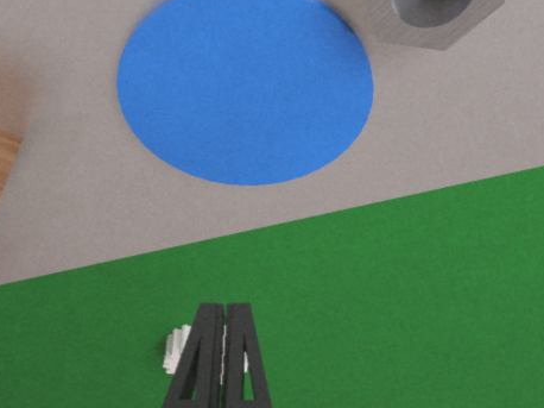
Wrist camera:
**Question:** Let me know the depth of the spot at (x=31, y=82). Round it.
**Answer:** That's 22 cm.

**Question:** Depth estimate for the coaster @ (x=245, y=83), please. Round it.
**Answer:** 22 cm.

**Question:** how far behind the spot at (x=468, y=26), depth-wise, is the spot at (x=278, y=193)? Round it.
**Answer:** Just about 9 cm.

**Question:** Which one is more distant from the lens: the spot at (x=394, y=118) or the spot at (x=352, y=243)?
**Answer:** The spot at (x=352, y=243), I'd say.

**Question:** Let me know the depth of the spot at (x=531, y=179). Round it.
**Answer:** The depth is 27 cm.

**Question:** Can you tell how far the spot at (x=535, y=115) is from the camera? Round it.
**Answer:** I'd say 24 cm.

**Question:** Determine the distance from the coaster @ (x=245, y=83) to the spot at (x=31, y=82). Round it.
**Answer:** Approximately 8 cm.

